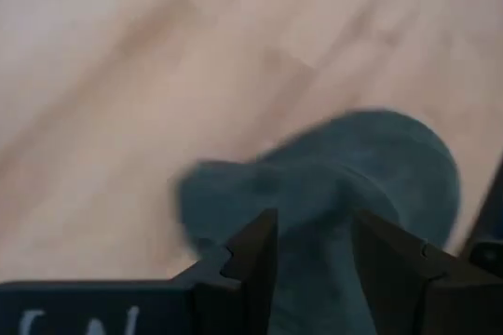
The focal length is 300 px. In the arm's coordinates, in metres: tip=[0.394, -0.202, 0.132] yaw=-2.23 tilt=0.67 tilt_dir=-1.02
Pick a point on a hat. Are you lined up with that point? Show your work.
Hat: pixel (379, 167)
Where the gripper would land, going straight down: (257, 238)
Offset right in the image: about 0.086 m
Offset up in the image: about 0.051 m
Image right, in the arm's axes = (cos(yaw), sin(yaw)) = (cos(-2.23), sin(-2.23)) = (-0.612, -0.790)
Image up, in the arm's axes = (-sin(yaw), cos(yaw)) = (0.790, -0.612)
Move = offset right * image right + offset up * image up = 0.086 * (-0.612, -0.790) + 0.051 * (0.790, -0.612) = (-0.012, -0.099) m
New position = tip + move = (0.394, -0.202) + (-0.012, -0.099) = (0.382, -0.301) m
Length of the move = sqrt((-0.012)^2 + (-0.099)^2) = 0.100 m
Lined up (within 0.02 m)? 0.100 >= 0.02, so no
